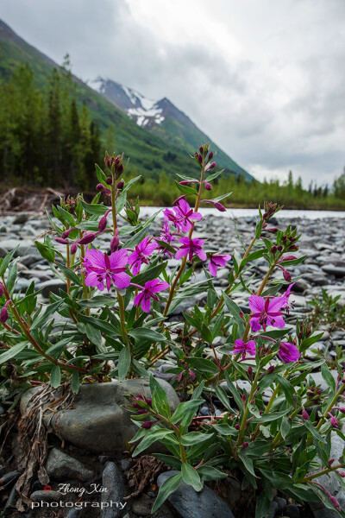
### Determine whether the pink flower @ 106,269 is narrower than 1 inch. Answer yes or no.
no

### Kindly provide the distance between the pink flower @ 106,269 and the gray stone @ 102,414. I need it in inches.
around 8 inches

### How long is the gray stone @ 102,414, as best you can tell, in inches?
around 8 inches

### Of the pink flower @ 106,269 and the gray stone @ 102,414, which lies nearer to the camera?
the pink flower

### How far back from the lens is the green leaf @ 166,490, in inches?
around 15 inches

